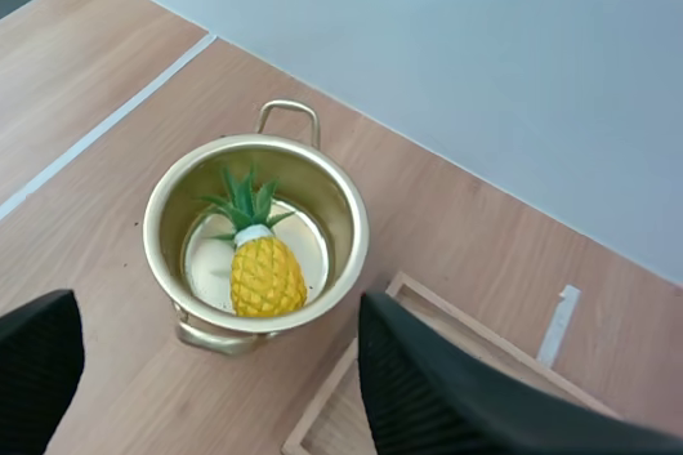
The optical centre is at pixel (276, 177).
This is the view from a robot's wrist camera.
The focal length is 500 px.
I need the 3D location of the pineapple in the camera's coordinate frame (x right, y up, z backward). What is it in centimeters? -0.7, -6.8, -35.9
